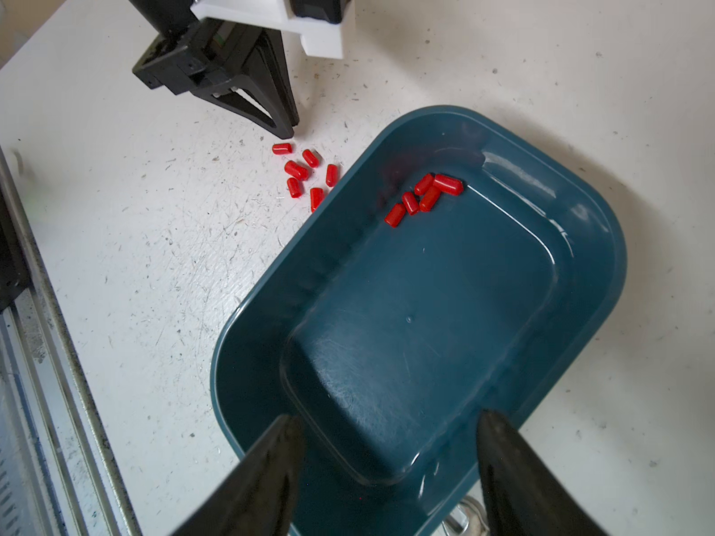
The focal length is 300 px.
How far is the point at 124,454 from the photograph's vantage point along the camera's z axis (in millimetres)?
292

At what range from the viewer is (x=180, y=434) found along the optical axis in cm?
27.9

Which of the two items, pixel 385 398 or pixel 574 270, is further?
pixel 385 398

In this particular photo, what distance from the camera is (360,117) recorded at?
0.917 ft

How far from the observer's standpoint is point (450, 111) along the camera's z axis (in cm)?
18.7

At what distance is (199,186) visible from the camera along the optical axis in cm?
32.0

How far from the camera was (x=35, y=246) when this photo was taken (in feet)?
1.249

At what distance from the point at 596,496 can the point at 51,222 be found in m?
0.570

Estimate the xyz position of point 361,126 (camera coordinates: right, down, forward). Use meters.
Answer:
(0.005, -0.123, 0.278)

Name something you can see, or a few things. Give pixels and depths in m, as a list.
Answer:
- storage box (598,241): 0.168 m

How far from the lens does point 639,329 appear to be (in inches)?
7.47

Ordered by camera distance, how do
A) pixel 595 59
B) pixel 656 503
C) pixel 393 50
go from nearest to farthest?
pixel 656 503 → pixel 595 59 → pixel 393 50

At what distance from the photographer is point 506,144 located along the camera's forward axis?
181 millimetres

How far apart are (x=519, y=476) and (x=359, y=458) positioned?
0.183m

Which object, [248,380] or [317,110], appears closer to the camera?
[248,380]

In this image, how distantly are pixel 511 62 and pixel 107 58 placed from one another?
0.477 meters

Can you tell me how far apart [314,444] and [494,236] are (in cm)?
20.5

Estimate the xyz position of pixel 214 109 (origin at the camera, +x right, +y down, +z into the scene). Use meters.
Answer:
(-0.152, -0.159, 0.332)
